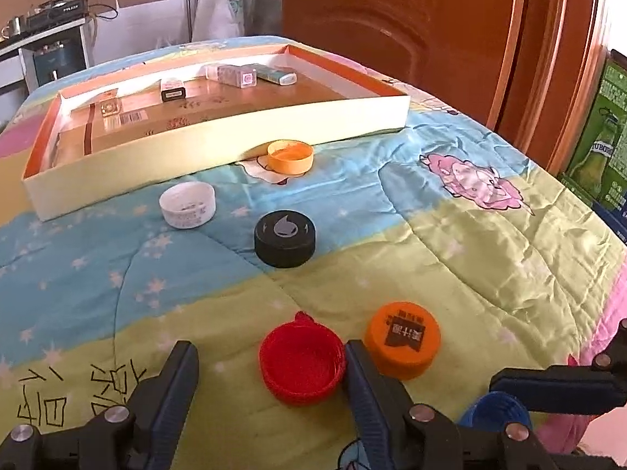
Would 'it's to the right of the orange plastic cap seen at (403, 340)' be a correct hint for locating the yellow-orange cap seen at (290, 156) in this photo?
no
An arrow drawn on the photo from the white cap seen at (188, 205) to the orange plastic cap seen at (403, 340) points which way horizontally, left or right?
right
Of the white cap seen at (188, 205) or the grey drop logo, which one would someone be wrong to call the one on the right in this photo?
the white cap
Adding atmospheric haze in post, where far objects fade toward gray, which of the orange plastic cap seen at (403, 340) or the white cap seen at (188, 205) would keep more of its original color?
the orange plastic cap
